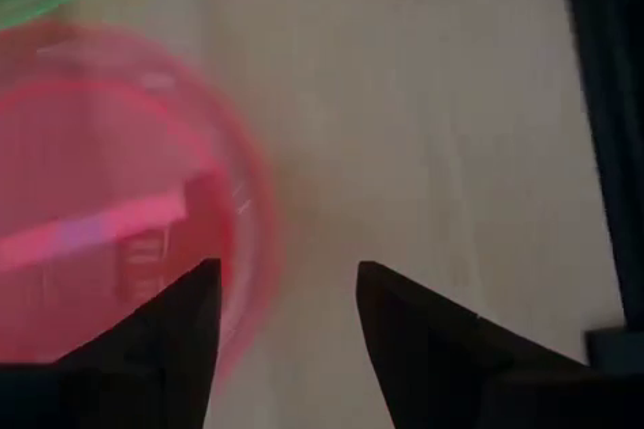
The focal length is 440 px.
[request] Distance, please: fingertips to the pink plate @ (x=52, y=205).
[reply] 11.0 centimeters, roughly.
